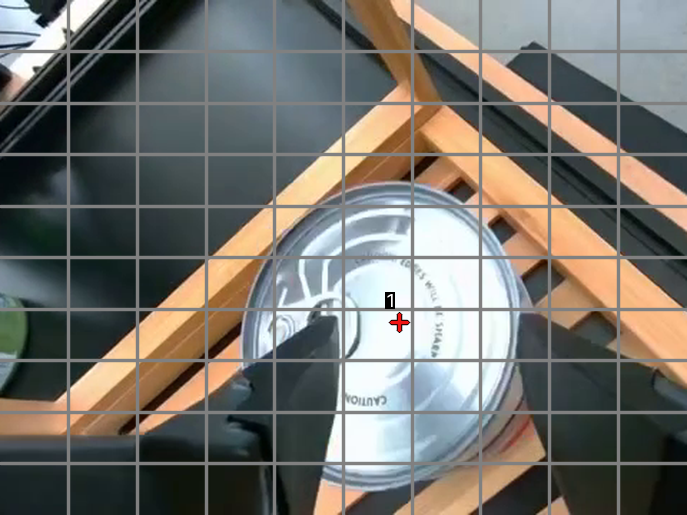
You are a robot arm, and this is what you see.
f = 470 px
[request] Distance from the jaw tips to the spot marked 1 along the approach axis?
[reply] 1.9 cm
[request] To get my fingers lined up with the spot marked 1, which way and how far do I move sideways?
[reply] left 0.4 cm
